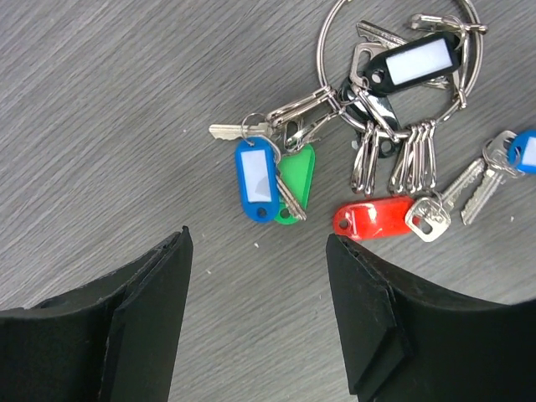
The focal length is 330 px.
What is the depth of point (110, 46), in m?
0.182
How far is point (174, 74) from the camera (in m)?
0.182
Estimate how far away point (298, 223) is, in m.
0.191
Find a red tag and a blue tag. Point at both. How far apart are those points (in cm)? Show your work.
Red tag: at (377, 218), depth: about 18.3 cm
Blue tag: at (254, 157), depth: about 17.9 cm
Gap in the image plane: about 7.6 cm
Depth gap = 18.3 - 17.9 = 0.4 cm
Total distance = sqrt(gap in the image plane^2 + depth gap^2) = sqrt(7.6^2 + 0.4^2) = 7.6 cm
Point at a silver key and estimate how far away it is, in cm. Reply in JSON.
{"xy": [499, 171], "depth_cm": 17.6}
